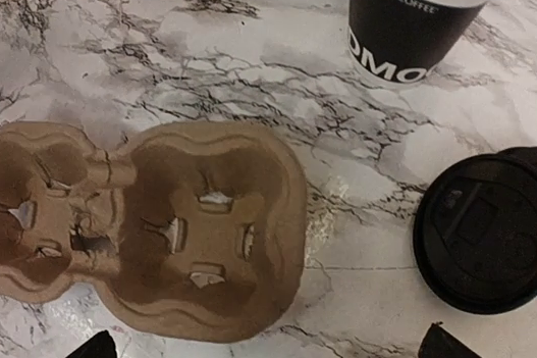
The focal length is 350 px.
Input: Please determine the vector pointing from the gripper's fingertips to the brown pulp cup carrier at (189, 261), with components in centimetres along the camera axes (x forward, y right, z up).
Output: (10.2, -4.5, 0.4)
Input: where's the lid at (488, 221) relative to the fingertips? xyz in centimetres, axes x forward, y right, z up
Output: (6.0, 11.2, 2.9)
